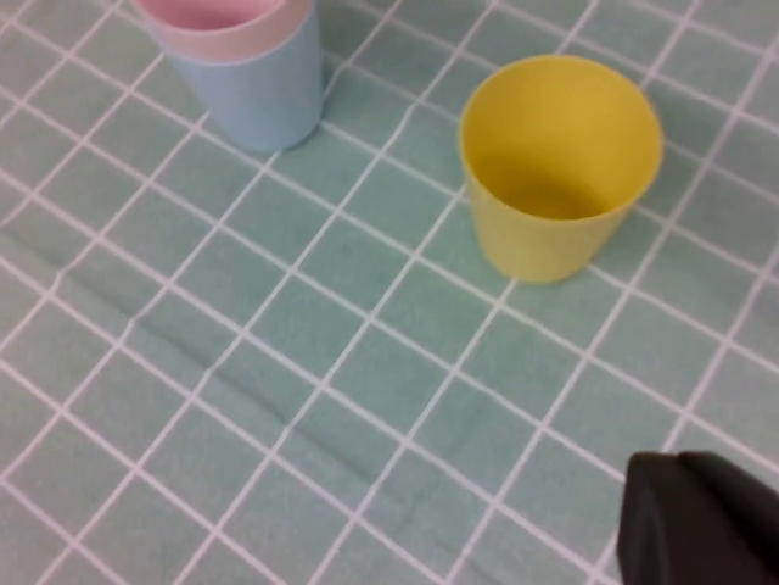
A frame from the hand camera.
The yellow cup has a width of 7.8 centimeters.
